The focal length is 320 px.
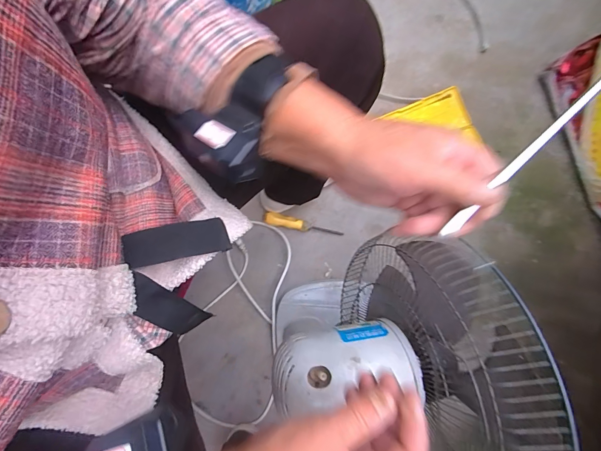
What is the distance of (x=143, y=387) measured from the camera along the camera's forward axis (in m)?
0.310

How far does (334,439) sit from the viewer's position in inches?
7.62

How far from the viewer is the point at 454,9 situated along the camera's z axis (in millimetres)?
896

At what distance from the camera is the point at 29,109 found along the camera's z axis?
0.144m

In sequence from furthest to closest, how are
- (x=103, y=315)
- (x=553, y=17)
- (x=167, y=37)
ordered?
(x=553, y=17) → (x=167, y=37) → (x=103, y=315)

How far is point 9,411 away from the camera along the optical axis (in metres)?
0.161

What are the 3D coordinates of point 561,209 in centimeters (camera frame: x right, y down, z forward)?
(61.1, -3.8, 75.6)

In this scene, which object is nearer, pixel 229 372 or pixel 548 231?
pixel 229 372

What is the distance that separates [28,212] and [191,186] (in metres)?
0.162

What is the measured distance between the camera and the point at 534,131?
0.847 meters

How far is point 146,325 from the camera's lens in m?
0.285

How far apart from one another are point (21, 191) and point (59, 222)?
2.7 centimetres

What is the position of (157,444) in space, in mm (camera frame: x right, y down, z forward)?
(-91, 139, 205)

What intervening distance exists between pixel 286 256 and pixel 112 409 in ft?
1.534

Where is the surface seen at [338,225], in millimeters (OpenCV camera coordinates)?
(87, 0, 742)

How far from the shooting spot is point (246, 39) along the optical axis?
240 mm

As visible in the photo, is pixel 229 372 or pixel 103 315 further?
pixel 229 372

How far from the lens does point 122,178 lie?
11.39 inches

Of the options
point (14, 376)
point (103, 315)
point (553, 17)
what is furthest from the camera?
point (553, 17)

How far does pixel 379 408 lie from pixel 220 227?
0.195 m

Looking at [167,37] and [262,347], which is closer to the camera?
[167,37]

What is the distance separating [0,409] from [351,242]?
631 millimetres

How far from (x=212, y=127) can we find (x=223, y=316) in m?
0.541
